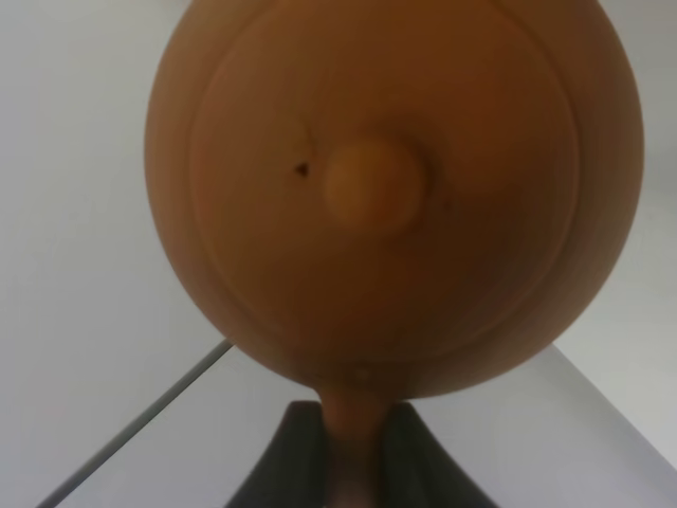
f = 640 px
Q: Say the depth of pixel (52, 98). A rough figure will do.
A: 23 cm
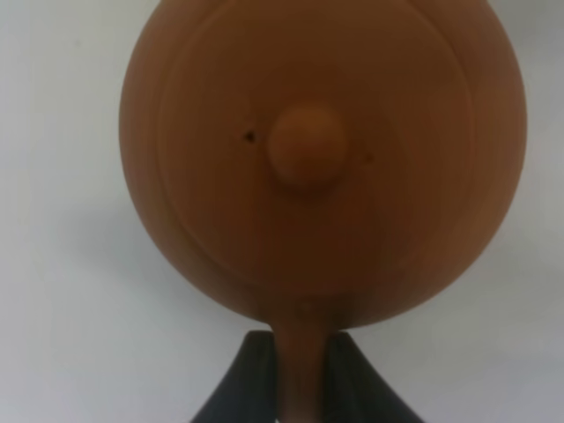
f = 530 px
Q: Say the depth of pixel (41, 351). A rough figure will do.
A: 19 cm
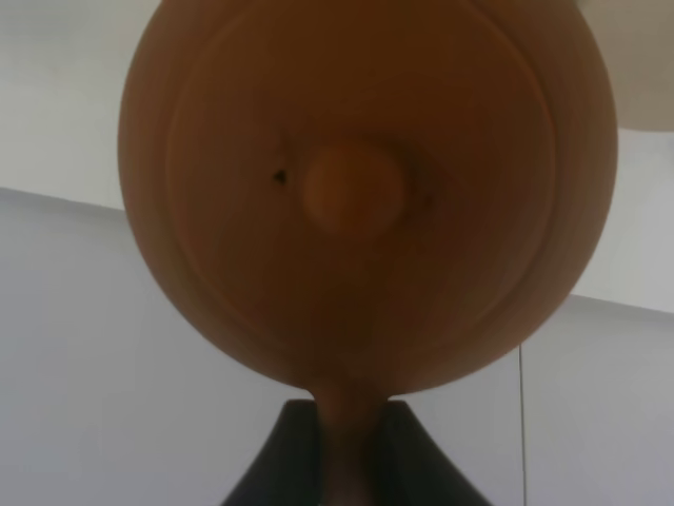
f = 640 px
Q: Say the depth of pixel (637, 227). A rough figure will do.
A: 31 cm
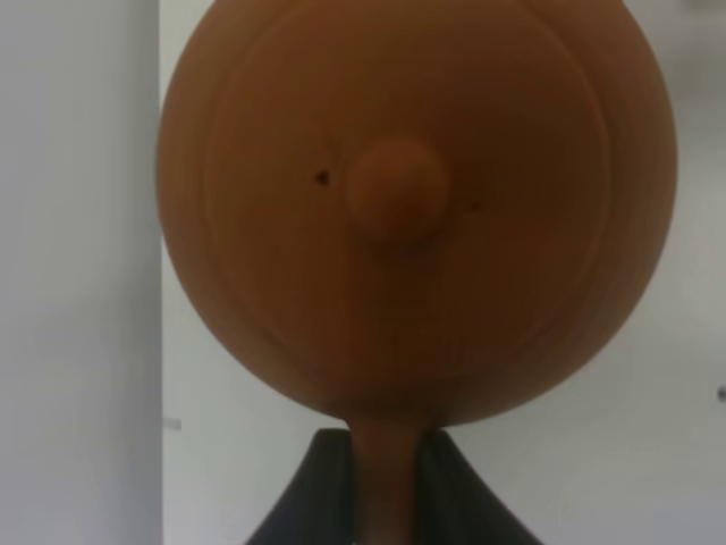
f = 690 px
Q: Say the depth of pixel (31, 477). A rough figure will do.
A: 22 cm
